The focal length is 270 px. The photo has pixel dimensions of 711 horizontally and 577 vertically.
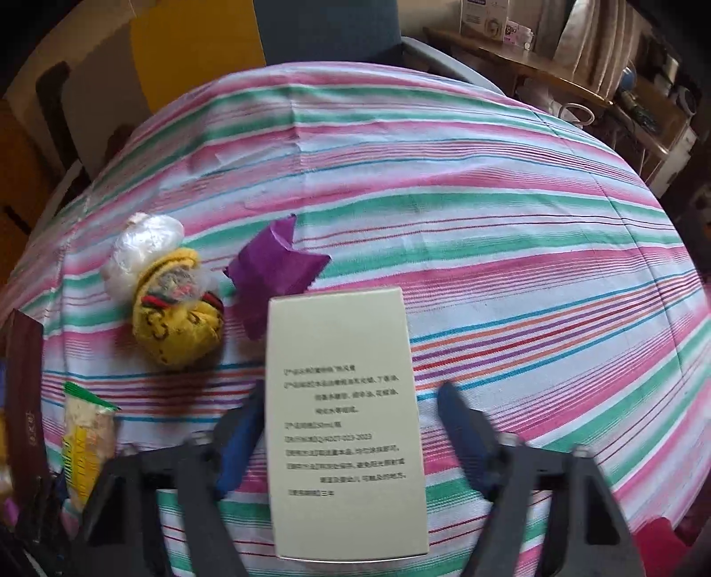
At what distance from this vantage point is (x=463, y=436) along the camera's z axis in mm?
81

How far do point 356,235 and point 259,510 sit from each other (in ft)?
0.564

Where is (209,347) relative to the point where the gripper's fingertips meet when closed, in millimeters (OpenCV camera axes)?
(-78, -16, 2)

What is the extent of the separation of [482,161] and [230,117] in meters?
0.251

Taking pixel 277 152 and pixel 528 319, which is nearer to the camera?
pixel 528 319

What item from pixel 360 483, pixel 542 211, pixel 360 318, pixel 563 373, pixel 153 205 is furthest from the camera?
pixel 153 205

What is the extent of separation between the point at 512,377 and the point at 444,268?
2.98 inches

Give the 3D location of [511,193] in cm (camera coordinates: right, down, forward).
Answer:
(13.0, -9.6, 18.3)

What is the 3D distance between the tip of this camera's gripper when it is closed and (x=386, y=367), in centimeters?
4.8

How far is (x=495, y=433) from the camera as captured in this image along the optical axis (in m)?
0.073

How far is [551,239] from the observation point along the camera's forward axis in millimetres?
164

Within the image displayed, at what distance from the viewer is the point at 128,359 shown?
0.471ft

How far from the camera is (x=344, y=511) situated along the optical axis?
0.066 metres

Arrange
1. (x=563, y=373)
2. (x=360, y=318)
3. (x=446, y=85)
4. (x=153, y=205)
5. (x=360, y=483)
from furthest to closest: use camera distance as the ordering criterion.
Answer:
(x=446, y=85) → (x=153, y=205) → (x=563, y=373) → (x=360, y=318) → (x=360, y=483)

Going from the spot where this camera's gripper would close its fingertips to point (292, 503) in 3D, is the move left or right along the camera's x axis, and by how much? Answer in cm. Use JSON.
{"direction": "left", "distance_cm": 2.0}

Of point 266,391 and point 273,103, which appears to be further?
point 273,103

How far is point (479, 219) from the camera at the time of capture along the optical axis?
17.2cm

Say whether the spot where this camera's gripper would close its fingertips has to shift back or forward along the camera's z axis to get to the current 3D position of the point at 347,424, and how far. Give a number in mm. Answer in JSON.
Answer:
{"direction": "back", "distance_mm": 51}

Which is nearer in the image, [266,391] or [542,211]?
[266,391]

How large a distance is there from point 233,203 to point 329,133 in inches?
4.40

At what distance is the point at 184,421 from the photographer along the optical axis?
0.419ft

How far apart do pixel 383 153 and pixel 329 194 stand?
67 mm

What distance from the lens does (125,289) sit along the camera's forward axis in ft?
0.428

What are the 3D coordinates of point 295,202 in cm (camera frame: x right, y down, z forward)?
(-4.3, -7.9, 18.6)

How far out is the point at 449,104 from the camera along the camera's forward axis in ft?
0.786

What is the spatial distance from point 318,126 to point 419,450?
27.2 cm

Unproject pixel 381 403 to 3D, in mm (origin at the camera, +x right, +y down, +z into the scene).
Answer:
(9, 29, 81)
